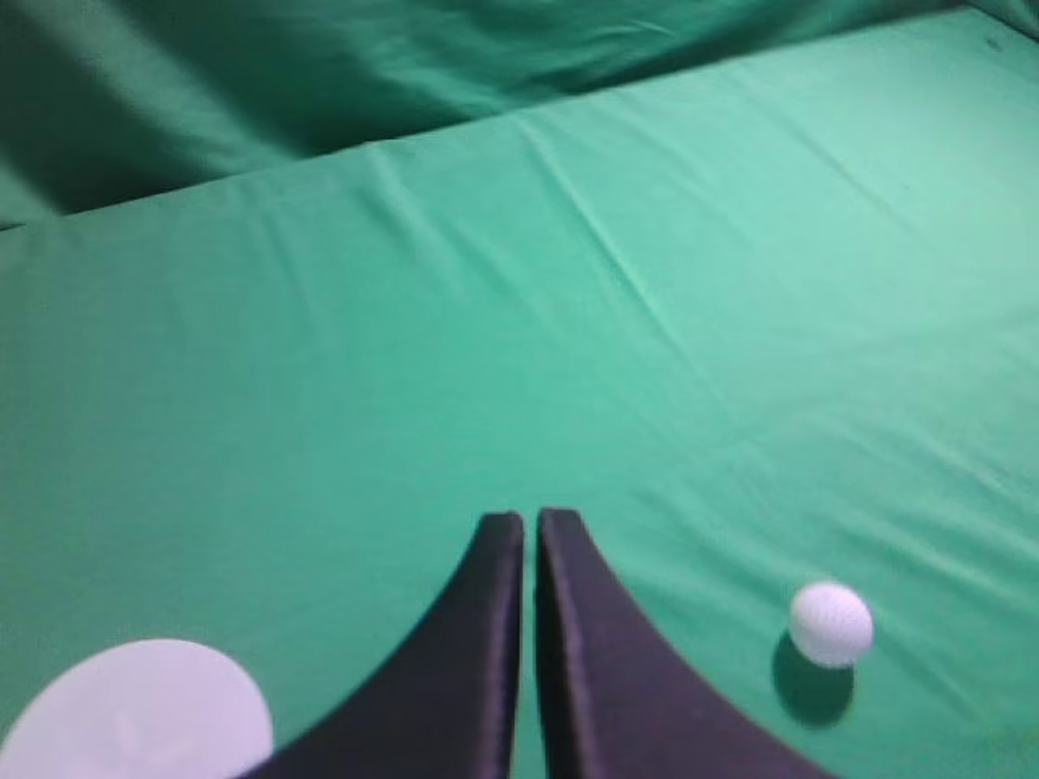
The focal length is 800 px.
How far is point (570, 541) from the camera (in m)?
0.106
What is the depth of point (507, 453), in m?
0.490
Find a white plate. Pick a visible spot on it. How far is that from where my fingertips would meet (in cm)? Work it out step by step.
Where the fingertips would meet: at (534, 572), depth ~ 12.0 cm
White plate: at (140, 714), depth ~ 38.3 cm
Forward = object depth - fingertip depth = 38.3 - 12.0 = 26.3 cm
Right of the fingertips ~ -18.2 cm
Down from the fingertips ~ 13.6 cm
Total distance = sqrt(forward**2 + right**2 + down**2) = sqrt(26.3**2 + (-18.2)**2 + 13.6**2) = 34.8 cm
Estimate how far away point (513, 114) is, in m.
0.711
